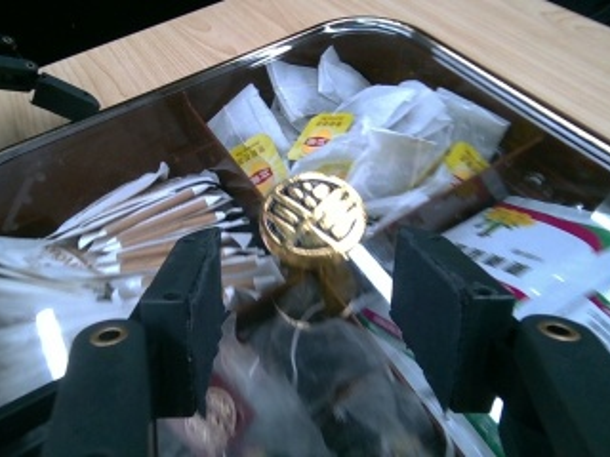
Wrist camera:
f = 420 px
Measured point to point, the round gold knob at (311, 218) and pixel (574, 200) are 13.0 centimetres apart.
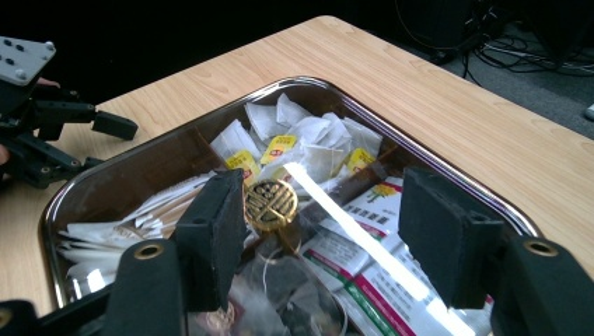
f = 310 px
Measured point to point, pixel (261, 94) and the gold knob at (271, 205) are 14.5 centimetres apart.
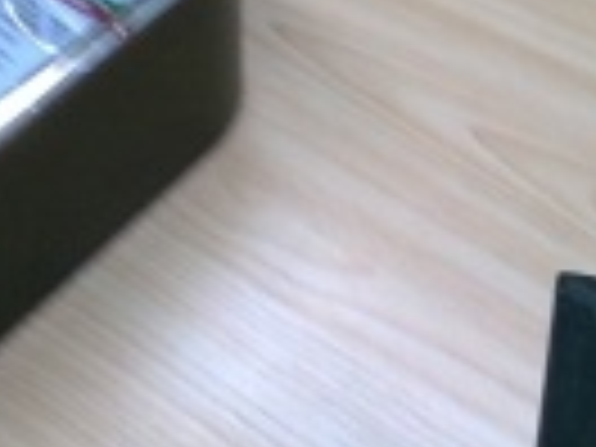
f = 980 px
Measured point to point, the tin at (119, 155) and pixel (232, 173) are 4.7 centimetres apart.
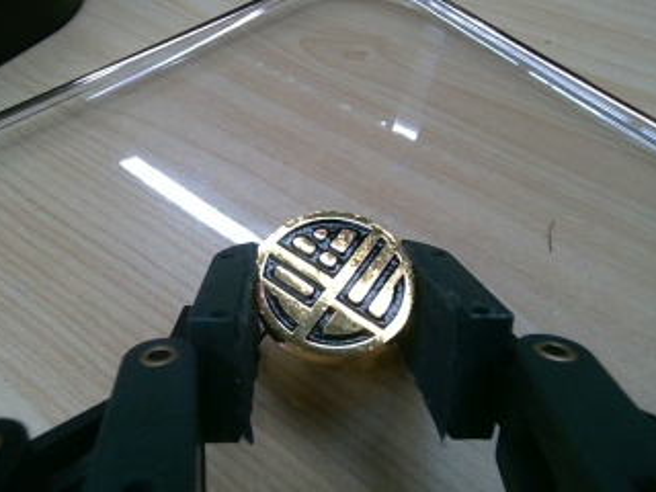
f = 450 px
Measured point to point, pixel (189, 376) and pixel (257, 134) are 10.8 centimetres apart.
